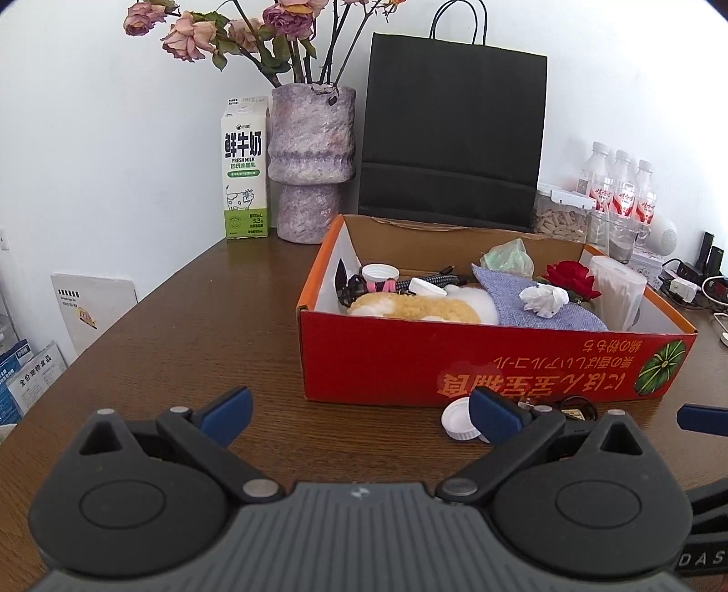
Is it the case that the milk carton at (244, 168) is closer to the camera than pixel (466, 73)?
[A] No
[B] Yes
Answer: A
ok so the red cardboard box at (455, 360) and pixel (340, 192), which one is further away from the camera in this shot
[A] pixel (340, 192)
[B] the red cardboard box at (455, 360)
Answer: A
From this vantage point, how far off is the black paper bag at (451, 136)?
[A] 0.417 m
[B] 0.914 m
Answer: A
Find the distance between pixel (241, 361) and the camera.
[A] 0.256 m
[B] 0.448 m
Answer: A
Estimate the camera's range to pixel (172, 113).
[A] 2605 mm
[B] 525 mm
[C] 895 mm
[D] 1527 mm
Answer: B
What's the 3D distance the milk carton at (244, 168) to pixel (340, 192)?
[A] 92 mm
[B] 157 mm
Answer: B
